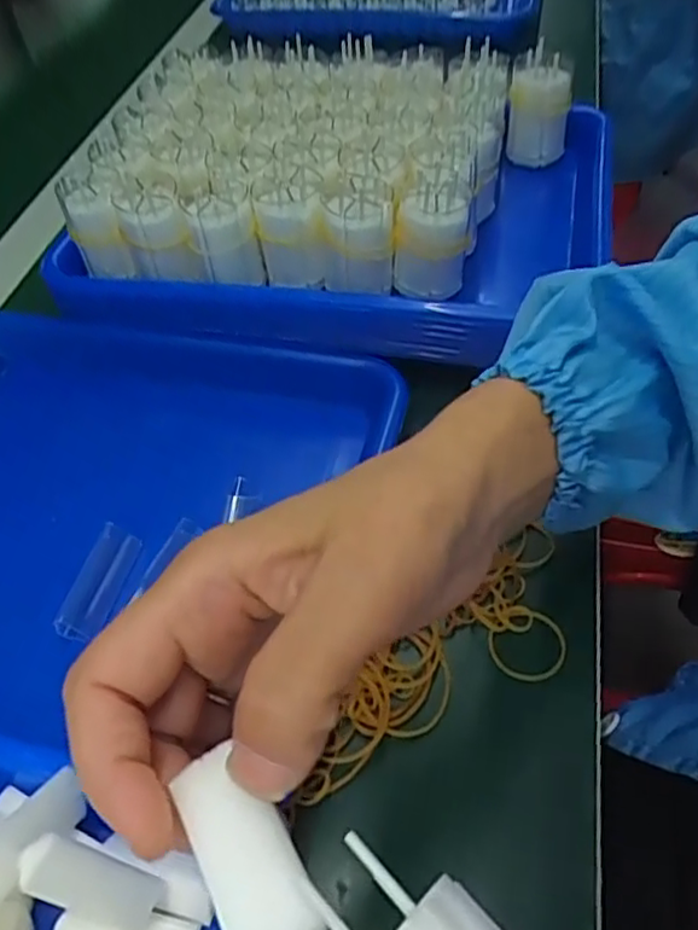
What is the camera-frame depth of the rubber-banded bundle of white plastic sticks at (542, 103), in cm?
50.6
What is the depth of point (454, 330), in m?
0.43
